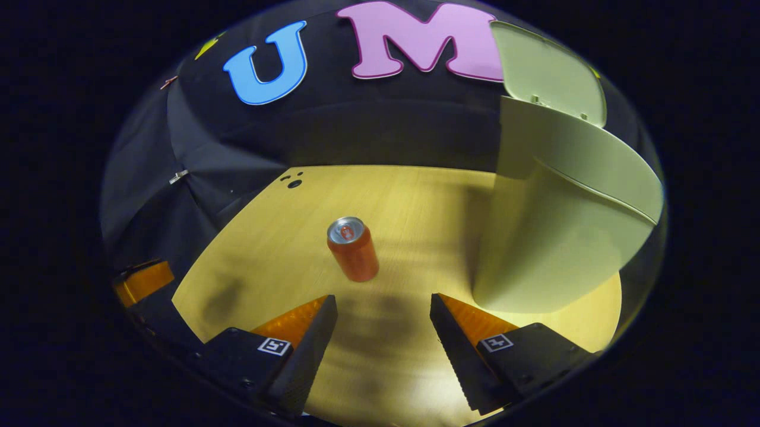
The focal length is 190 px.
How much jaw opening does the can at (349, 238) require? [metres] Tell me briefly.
For the can at (349, 238), the width is 0.056 metres.
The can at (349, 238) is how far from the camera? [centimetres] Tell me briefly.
Relative to the camera, the can at (349, 238) sits at a depth of 24.6 centimetres.
